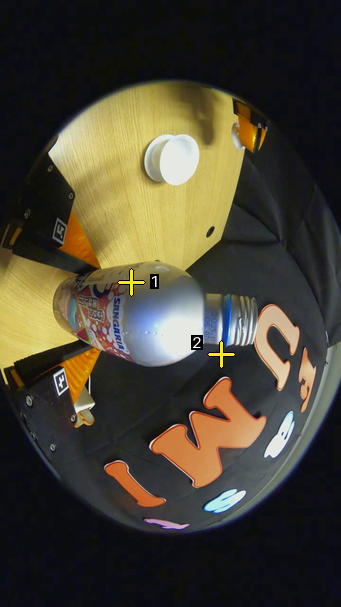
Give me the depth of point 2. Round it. 41 cm.
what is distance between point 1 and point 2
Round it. 43 cm.
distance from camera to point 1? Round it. 7 cm.
